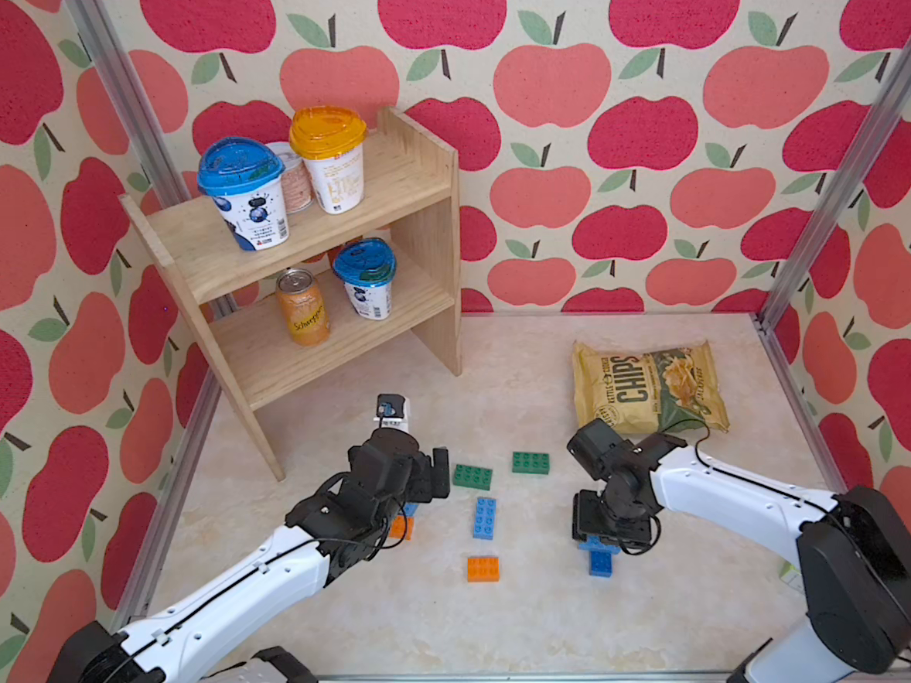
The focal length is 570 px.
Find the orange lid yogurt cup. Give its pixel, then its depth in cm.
(339, 189), 72.9 cm
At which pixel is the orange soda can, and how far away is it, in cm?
(308, 321), 84.8 cm
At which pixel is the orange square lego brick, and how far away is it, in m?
(479, 569), 0.871 m
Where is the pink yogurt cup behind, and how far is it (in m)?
(298, 192), 0.748 m
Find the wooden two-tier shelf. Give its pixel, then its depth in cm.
(414, 183), 80.7 cm
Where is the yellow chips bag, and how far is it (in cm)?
(642, 392), 100.8 cm
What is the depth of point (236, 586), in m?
0.499
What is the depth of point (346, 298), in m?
0.920
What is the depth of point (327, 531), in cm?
57.9
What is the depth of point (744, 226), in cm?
110.9
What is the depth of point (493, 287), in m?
1.221
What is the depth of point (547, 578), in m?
0.885
